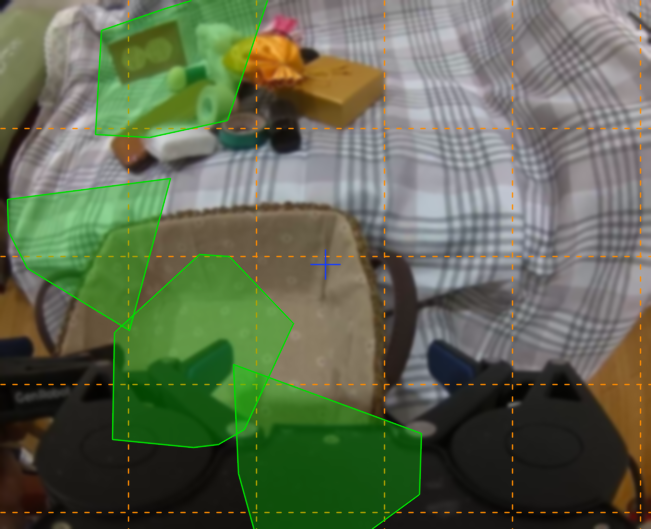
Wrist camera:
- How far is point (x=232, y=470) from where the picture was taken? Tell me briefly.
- The range from the camera to point (x=232, y=470) is 44 millimeters.
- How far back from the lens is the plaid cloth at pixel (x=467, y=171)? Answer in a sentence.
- The z-distance from the camera to the plaid cloth at pixel (x=467, y=171) is 242 millimeters.
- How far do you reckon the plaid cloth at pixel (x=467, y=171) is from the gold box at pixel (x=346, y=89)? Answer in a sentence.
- In the real scene, the plaid cloth at pixel (x=467, y=171) and the gold box at pixel (x=346, y=89) are separated by 135 millimeters, point to point.
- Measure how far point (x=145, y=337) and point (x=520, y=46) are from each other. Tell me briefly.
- Between point (x=145, y=337) and point (x=520, y=46), the distance is 506 millimeters.
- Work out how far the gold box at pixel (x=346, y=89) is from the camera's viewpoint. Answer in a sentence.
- The estimated depth of the gold box at pixel (x=346, y=89) from the camera is 253 millimeters.
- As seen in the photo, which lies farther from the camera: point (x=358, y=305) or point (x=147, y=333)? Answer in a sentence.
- Measured from the camera, the farther of point (x=358, y=305) and point (x=147, y=333) is point (x=147, y=333).
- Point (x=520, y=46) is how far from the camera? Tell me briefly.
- The camera is separated from point (x=520, y=46) by 228 millimeters.
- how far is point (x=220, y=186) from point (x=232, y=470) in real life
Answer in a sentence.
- The segment joining point (x=232, y=470) and point (x=220, y=186) has a length of 238 millimeters.
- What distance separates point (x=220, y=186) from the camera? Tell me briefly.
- Point (x=220, y=186) is at a depth of 241 millimeters.
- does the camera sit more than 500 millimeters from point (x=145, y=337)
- nope
